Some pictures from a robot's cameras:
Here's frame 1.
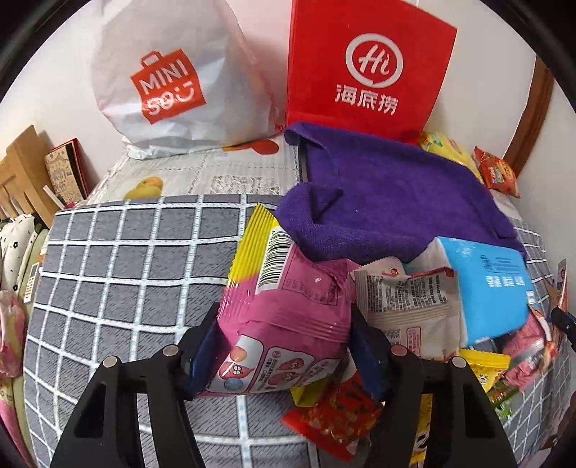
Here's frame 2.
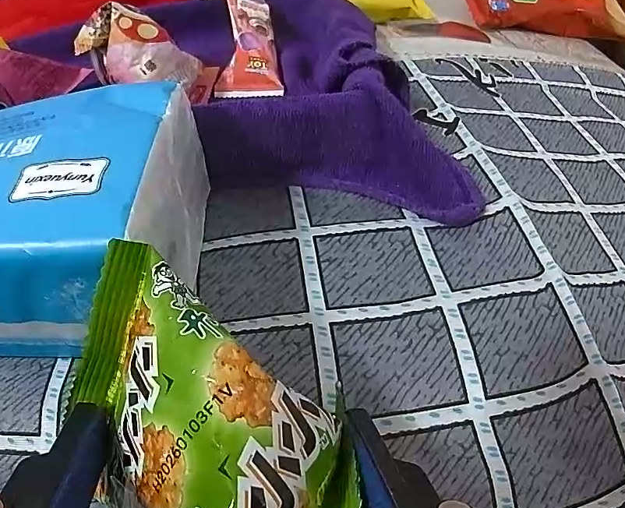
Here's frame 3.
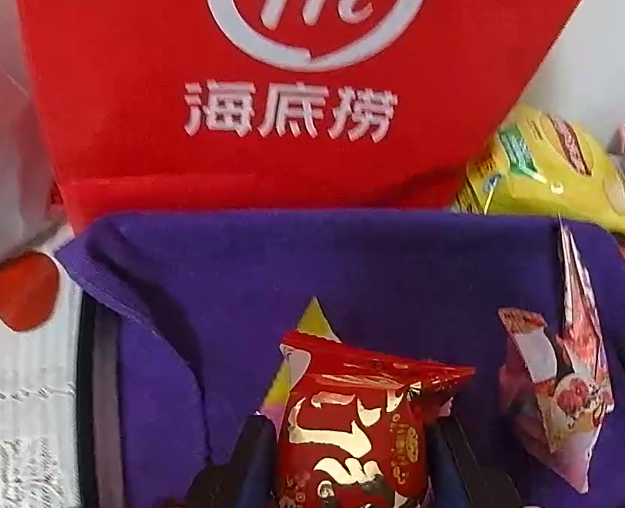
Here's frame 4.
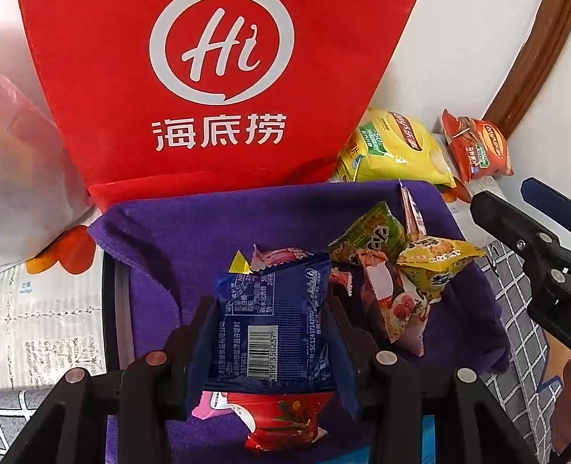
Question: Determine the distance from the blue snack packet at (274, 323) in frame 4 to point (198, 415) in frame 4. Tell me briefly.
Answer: Around 3.3 in.

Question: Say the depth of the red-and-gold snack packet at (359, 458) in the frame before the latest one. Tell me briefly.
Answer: Depth: 3.8 in.

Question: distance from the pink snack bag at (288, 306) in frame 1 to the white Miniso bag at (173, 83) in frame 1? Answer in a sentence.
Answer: My estimate is 11.0 in.

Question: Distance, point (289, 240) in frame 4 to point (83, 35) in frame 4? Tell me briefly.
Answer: approx 8.6 in

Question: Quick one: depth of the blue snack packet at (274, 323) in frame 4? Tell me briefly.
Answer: 4.1 in, roughly.

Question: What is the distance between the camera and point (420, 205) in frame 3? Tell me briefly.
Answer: About 10.6 in from the camera.

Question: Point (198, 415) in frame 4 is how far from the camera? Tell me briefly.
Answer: Maybe 5.1 in.

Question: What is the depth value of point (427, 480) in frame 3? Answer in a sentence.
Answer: I'd say 3.9 in.

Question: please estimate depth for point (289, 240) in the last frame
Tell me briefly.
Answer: Looks like 9.7 in.

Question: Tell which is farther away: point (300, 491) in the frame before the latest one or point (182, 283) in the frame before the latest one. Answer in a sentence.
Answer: The more distant is point (182, 283) in the frame before the latest one.

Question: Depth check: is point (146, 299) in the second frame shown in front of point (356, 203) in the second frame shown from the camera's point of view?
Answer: yes

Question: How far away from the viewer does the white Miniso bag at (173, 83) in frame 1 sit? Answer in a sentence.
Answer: The white Miniso bag at (173, 83) in frame 1 sits about 7.3 in away.

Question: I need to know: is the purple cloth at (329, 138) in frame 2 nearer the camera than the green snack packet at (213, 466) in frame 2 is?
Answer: no

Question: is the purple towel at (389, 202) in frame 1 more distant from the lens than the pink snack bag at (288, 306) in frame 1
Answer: yes

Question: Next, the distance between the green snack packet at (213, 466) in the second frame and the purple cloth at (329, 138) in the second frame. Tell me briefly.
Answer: approx 5.3 in

